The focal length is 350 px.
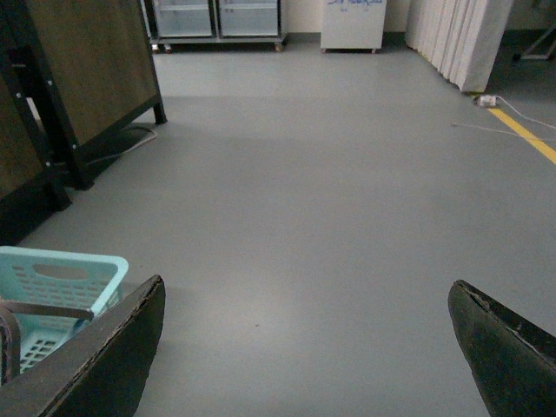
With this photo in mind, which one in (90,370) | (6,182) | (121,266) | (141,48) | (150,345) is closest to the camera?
(90,370)

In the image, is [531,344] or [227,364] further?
[227,364]

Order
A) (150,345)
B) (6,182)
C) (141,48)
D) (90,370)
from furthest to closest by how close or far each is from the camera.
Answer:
(141,48)
(6,182)
(150,345)
(90,370)

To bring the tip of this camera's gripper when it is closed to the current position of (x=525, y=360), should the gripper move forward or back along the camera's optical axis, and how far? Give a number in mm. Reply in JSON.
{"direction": "back", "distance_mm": 28}

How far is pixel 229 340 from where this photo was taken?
26.93 inches

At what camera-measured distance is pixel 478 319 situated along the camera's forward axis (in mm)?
86

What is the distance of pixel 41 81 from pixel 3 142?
0.719ft

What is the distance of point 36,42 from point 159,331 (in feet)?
3.848

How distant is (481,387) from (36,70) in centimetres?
121.5

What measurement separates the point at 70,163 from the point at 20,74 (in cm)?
27.8

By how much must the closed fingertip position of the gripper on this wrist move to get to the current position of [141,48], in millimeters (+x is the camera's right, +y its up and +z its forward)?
(-594, 726, 1367)

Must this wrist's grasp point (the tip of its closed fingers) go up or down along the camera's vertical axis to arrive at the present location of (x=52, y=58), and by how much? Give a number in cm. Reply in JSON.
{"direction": "up", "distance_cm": 47.1}

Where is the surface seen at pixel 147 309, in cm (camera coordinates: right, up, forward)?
(-3.2, -2.4, 8.5)

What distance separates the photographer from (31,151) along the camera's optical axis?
37.69 inches

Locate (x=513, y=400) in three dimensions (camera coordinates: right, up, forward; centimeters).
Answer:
(5.2, -4.2, 7.6)

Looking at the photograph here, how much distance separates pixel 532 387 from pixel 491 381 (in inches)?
0.49

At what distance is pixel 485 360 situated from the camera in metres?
0.084

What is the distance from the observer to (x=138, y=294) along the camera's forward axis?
0.086 m

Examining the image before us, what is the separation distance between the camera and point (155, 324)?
9.0 centimetres

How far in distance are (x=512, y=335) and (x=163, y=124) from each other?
1.818 m

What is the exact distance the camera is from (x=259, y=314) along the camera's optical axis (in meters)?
0.732

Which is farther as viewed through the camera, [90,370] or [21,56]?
[21,56]

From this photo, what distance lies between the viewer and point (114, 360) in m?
0.073

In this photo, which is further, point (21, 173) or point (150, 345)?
point (21, 173)

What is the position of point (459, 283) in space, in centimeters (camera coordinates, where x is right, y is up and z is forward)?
(5.0, -2.0, 9.4)

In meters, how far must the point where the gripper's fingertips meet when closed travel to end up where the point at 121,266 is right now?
0.572

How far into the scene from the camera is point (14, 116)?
903 mm
